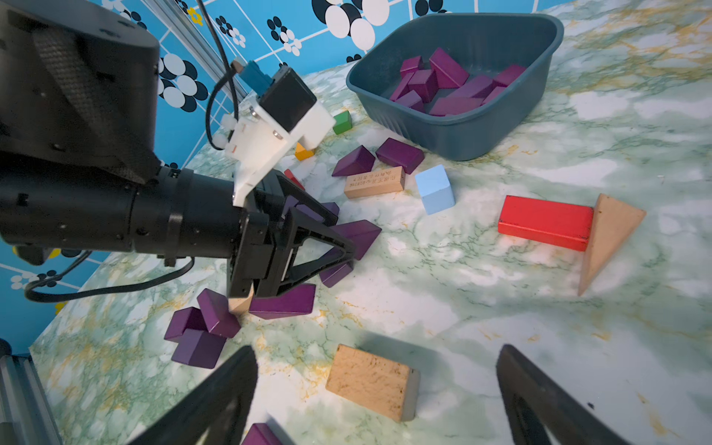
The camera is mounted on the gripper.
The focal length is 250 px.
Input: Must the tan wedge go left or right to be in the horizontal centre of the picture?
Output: left
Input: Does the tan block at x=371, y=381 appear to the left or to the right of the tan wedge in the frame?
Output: left
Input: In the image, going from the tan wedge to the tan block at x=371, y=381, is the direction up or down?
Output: down
